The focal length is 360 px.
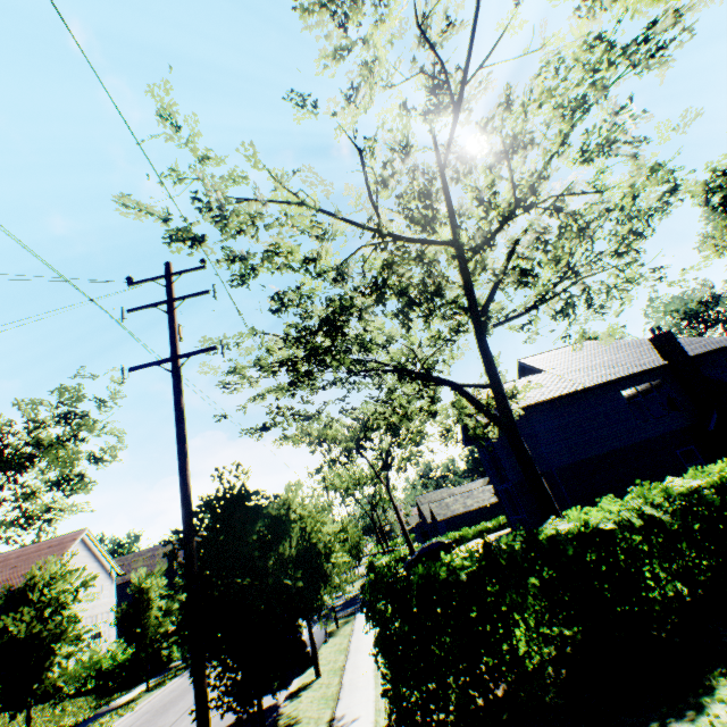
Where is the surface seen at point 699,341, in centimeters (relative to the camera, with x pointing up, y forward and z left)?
(136, 2236, -2065)

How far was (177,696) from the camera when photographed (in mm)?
17719

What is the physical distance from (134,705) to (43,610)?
7380 millimetres

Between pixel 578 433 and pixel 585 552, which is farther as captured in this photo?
pixel 578 433

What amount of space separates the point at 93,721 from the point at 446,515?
125ft

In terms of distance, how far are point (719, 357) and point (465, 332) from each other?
59.9ft

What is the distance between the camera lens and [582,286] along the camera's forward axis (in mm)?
11984

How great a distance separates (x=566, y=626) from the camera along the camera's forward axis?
25.7 feet

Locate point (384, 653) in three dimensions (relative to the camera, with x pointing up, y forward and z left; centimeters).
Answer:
(-645, 808, -47)

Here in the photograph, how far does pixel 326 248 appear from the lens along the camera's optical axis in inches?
398

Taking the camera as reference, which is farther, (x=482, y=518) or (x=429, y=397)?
(x=482, y=518)

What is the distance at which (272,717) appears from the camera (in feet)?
38.6

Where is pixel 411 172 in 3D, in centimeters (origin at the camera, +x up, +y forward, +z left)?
(416, 790, -105)

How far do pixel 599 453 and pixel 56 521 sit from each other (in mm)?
28155

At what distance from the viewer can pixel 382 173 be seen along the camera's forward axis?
26.0 feet

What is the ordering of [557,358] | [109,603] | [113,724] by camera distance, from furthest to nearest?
[109,603] → [557,358] → [113,724]

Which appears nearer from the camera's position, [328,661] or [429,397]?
[429,397]

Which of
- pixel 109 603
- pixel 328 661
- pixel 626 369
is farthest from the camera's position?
pixel 109 603

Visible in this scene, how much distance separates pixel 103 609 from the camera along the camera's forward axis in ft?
119

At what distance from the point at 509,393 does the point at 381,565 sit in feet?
95.7

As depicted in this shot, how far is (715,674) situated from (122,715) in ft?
76.4

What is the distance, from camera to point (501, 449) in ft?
64.6

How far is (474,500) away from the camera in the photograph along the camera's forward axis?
160 ft
